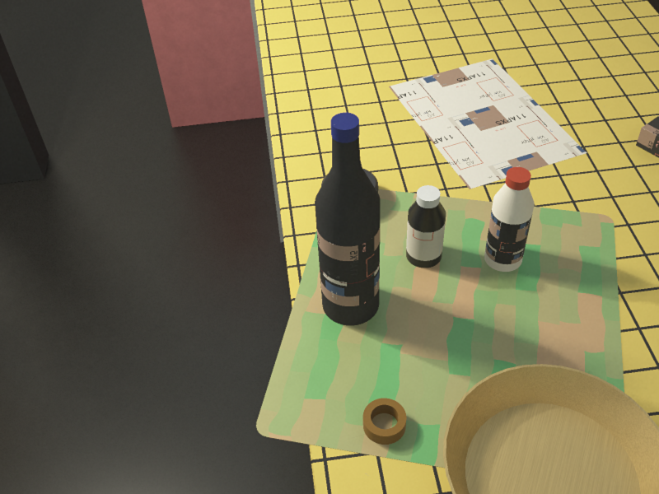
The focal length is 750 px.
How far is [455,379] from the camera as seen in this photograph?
91.7 centimetres

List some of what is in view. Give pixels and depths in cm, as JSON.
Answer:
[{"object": "bottle", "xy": [426, 228], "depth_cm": 98.7}]

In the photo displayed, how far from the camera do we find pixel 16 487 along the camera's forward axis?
1.77 meters

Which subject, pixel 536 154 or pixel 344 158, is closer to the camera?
pixel 344 158

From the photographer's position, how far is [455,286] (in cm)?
101.8

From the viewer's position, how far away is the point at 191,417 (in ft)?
6.18

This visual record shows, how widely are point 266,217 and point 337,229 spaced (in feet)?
5.01

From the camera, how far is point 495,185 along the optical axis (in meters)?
1.15

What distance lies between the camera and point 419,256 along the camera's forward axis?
40.48 inches

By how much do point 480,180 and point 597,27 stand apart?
1.687ft

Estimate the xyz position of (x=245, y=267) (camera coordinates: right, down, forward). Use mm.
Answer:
(-247, 62, 2222)

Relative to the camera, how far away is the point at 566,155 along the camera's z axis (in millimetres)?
1195

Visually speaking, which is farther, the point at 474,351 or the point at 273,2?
the point at 273,2

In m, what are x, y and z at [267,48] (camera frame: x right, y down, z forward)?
(-0.119, -0.382, 1.446)

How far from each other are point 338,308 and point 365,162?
32.7 cm

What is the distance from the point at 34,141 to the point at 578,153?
1.88 metres

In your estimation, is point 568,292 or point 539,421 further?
point 568,292

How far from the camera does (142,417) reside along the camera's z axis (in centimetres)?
189.0
